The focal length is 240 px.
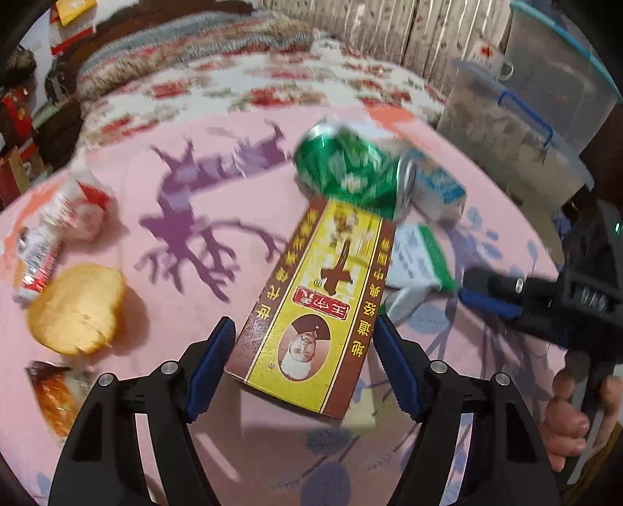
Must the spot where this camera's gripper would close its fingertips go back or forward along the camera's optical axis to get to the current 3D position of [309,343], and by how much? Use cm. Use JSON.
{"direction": "back", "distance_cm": 2.4}

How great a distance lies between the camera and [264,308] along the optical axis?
0.380ft

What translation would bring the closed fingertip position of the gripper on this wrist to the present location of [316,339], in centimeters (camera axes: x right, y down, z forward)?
(0.6, 0.2, -2.3)

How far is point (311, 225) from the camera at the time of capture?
141mm

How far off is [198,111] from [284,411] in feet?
1.900

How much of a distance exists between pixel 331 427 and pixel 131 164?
0.325 meters

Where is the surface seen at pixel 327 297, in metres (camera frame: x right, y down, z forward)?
(0.011, 0.018, 0.119)

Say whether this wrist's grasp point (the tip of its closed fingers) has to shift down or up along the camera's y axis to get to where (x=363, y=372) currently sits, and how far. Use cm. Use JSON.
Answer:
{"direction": "down", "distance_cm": 3.3}

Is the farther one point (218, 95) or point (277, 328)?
point (218, 95)

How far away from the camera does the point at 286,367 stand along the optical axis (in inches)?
3.94

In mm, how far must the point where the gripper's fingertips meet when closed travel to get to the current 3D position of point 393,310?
62

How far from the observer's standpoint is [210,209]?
0.183m

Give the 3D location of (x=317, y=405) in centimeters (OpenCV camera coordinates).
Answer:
(0.6, 6.4, 9.2)

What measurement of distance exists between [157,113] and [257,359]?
2.088 feet

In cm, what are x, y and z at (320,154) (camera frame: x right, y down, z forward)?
(1.2, -8.6, 17.8)

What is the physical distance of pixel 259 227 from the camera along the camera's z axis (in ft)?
0.589

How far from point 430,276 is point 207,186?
8.04 inches

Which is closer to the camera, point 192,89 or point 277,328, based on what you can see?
point 277,328

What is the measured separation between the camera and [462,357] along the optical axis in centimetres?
14.3

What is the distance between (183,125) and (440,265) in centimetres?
37.1

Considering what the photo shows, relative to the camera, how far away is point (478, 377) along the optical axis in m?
0.135

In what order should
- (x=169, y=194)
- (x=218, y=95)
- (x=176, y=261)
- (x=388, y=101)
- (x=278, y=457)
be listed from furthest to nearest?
(x=388, y=101)
(x=218, y=95)
(x=169, y=194)
(x=176, y=261)
(x=278, y=457)

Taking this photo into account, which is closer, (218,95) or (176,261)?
(176,261)

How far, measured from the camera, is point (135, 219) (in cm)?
16.7

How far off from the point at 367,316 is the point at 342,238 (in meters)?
0.048

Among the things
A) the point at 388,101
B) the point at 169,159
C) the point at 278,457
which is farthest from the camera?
the point at 388,101

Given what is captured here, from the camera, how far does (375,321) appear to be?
0.112m
